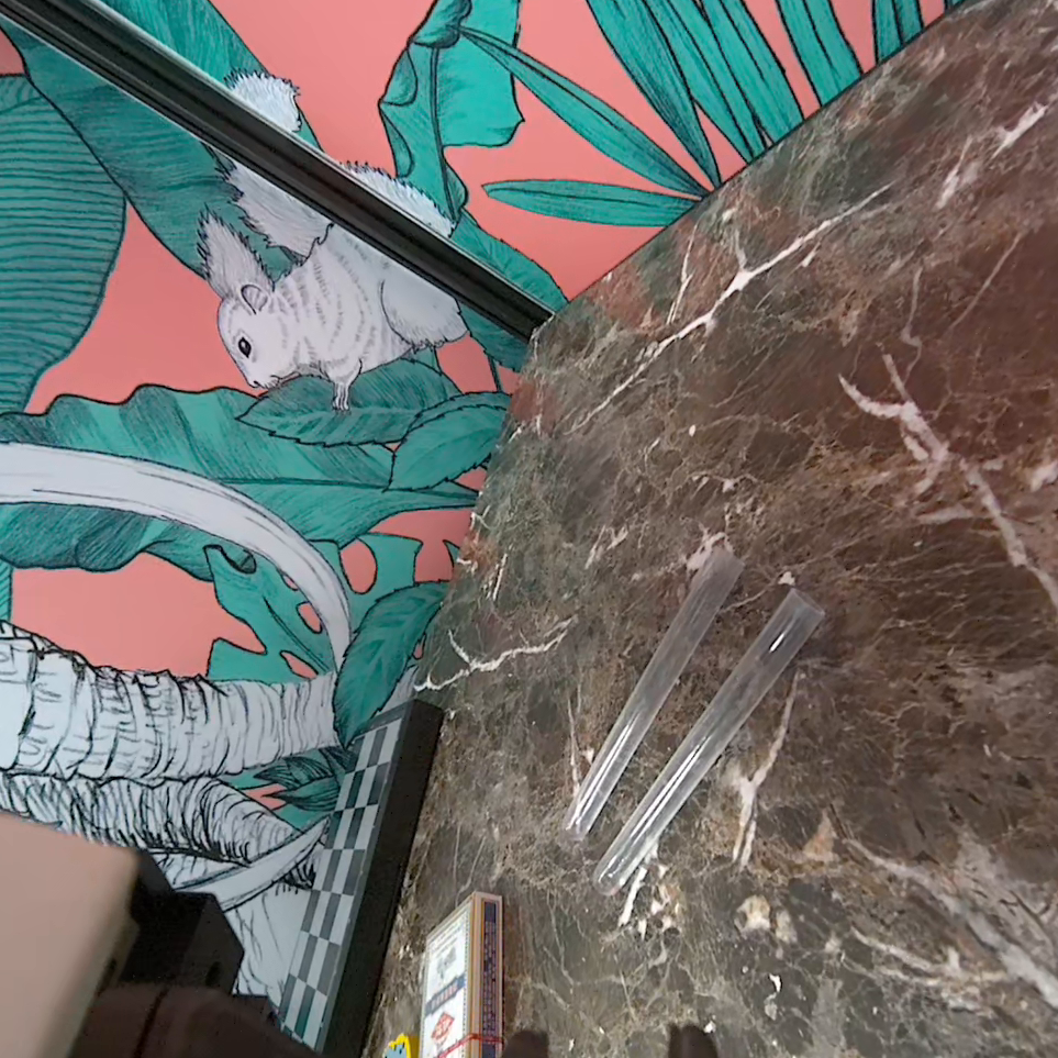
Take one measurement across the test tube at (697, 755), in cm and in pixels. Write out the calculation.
True size ≈ 15.0 cm
Opposite edges: (600, 890), (809, 600)
Apparent size = √((809 - 600)² + (890 - 600)²) = 357 px
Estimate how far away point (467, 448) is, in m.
0.74
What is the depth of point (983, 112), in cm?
29.1
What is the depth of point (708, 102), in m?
0.46
